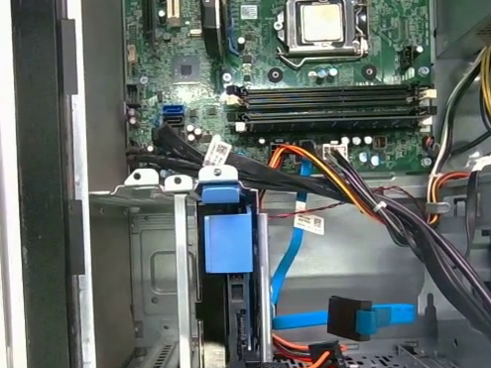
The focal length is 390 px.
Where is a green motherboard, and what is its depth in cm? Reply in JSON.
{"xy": [173, 69], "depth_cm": 31.6}
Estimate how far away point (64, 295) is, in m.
0.162
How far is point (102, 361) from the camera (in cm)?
22.9
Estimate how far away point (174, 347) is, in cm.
30.4
